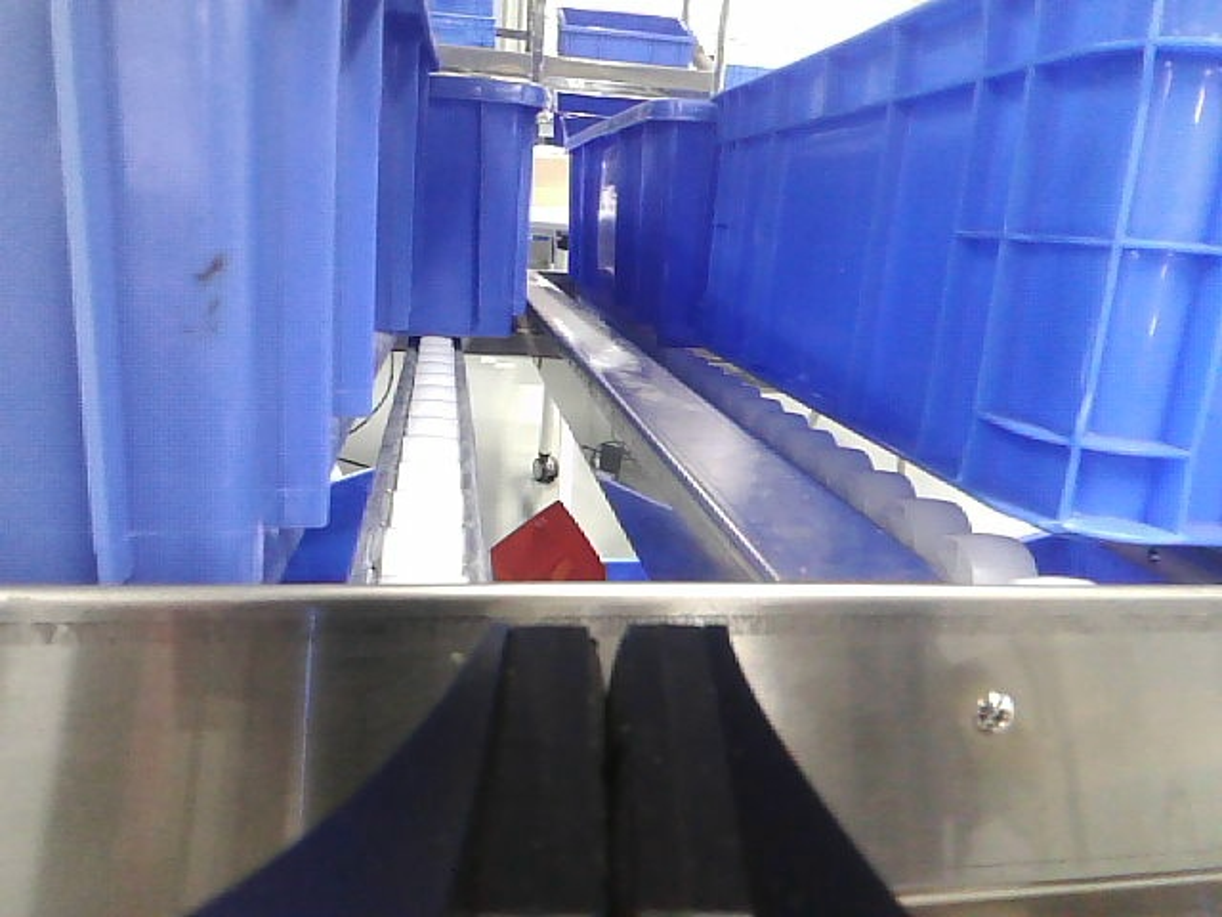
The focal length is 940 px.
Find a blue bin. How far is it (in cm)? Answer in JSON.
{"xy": [472, 205], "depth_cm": 64.9}
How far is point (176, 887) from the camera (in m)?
0.185
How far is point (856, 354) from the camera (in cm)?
40.9
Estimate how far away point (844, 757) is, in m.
0.205
